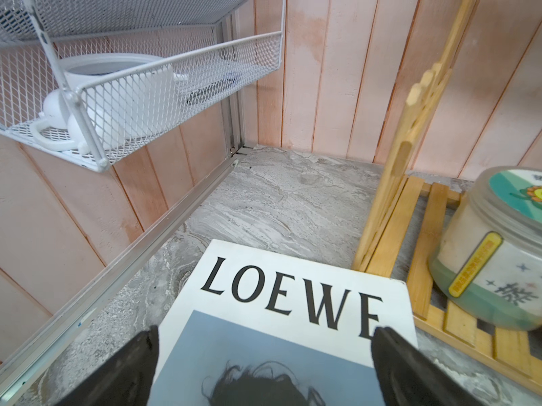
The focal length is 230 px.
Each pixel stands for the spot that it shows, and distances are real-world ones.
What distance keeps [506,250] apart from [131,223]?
39.8 centimetres

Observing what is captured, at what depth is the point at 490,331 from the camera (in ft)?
0.610

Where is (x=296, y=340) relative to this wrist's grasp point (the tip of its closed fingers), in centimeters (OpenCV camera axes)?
(1.9, 3.3, 5.5)

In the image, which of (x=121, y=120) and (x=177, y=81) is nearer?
(x=121, y=120)

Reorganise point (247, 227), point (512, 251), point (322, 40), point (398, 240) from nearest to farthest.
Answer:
point (512, 251)
point (398, 240)
point (247, 227)
point (322, 40)

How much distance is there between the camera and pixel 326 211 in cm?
31.2

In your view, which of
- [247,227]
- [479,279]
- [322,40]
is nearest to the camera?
[479,279]

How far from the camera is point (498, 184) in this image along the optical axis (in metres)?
0.164

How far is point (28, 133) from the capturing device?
6.72 inches

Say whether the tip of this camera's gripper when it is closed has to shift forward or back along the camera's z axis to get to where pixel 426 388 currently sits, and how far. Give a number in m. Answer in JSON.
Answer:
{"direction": "back", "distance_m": 0.031}

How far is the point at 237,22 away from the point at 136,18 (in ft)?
0.717

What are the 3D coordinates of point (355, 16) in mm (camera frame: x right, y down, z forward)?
(125, -262, 349)

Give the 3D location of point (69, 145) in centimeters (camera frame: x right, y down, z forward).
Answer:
(-14.0, -3.7, 15.5)

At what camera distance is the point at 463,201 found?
18.8cm

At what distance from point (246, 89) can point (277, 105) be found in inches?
2.86

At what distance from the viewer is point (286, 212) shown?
312 millimetres

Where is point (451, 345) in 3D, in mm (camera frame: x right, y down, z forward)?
(143, 106, 182)

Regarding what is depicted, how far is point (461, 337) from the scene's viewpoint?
0.175 meters

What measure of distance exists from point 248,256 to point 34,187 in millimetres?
218

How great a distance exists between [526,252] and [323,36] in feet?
1.220

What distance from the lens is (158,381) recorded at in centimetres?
13.2

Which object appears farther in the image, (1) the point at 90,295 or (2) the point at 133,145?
(1) the point at 90,295

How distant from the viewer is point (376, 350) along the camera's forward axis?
0.300ft

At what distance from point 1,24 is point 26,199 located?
0.445 feet

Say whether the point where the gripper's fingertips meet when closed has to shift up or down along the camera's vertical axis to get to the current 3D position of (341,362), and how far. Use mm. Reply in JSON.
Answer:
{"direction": "down", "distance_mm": 40}

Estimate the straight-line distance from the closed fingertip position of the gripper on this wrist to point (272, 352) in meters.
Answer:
0.063
